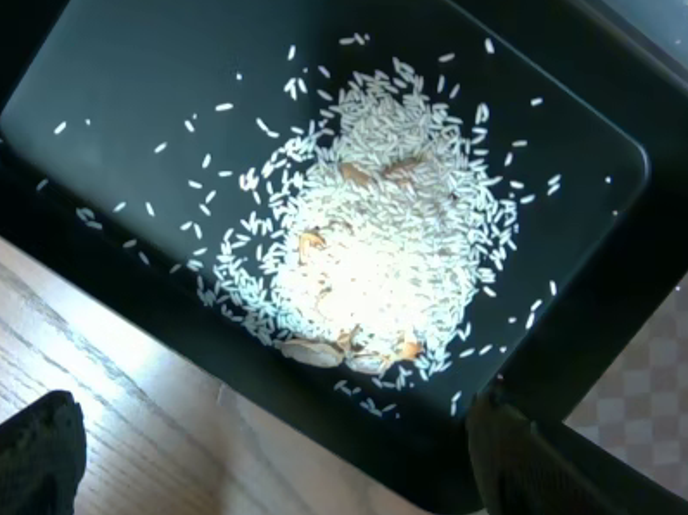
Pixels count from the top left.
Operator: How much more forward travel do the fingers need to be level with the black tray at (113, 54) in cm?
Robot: 17.3
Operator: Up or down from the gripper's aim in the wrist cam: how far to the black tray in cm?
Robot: up by 3.1
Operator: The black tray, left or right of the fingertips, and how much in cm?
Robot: left by 6.7
